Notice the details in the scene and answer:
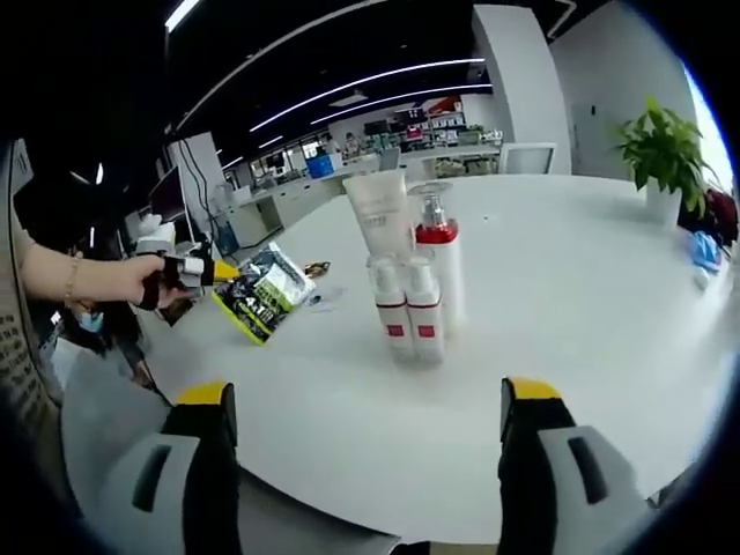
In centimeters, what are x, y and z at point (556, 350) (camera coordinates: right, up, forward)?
(20.3, -7.9, 19.3)

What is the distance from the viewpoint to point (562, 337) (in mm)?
203

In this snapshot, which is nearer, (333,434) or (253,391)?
(333,434)

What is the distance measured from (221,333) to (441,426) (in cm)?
40.7

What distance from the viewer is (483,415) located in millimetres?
171

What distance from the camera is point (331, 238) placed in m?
0.667

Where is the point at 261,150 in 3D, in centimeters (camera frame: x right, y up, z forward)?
(-255.0, 306.1, 493.0)

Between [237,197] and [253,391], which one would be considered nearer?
[253,391]

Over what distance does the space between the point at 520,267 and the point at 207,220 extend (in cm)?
452.8

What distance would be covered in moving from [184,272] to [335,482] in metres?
0.333

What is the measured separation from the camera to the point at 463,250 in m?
0.426

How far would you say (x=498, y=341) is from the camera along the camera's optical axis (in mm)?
235

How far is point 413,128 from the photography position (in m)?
4.274

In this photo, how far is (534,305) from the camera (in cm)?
25.8

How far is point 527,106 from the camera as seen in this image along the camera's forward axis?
1599mm

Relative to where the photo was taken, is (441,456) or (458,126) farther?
(458,126)

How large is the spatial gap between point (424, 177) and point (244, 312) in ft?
7.641

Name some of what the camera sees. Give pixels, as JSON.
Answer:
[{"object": "white table", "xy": [601, 301]}]
